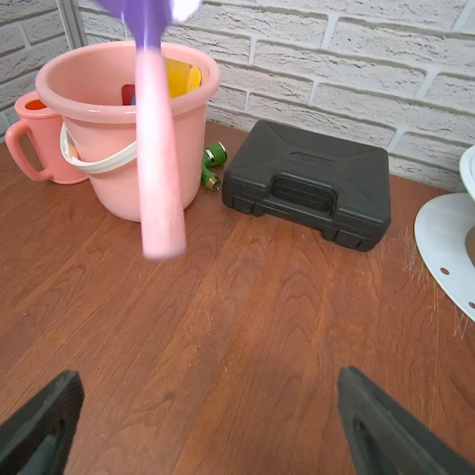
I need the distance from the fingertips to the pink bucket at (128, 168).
around 0.28 m

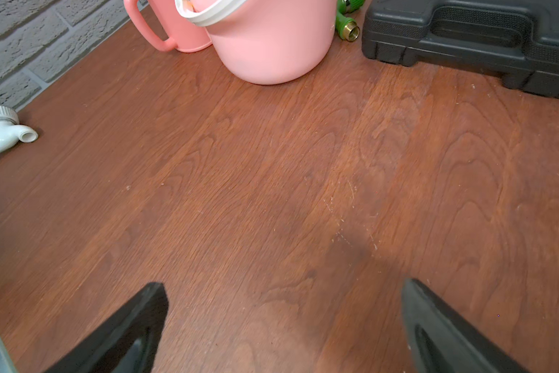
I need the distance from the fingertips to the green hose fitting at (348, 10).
around 0.40 m

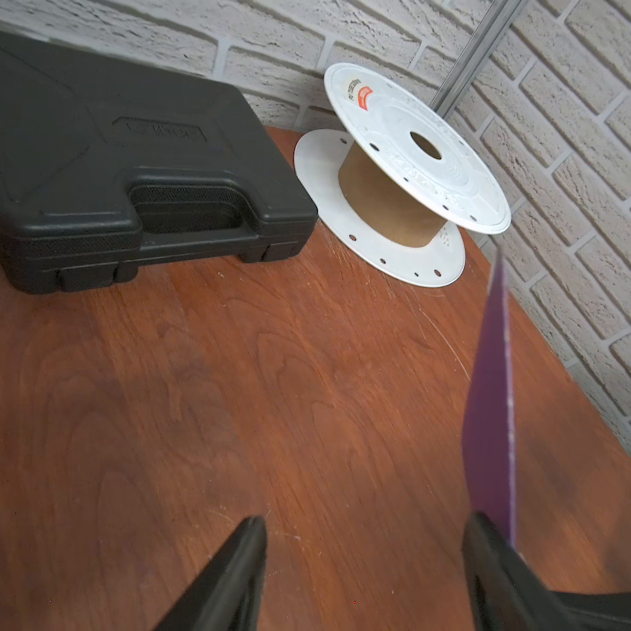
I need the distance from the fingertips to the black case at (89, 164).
around 0.28 m

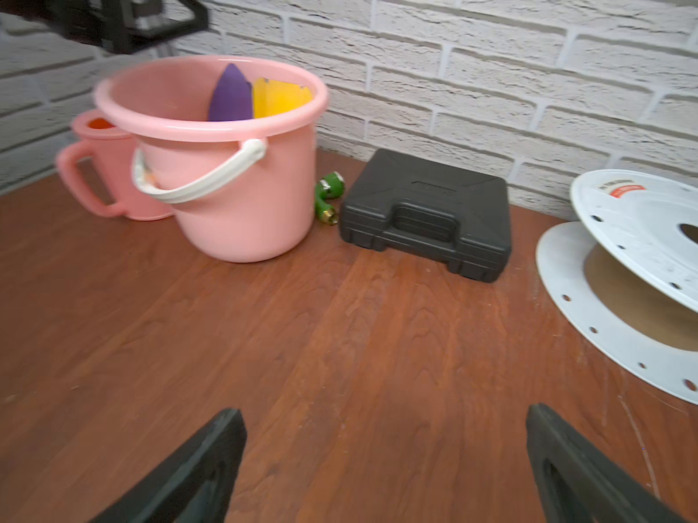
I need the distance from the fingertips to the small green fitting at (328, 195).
around 0.43 m

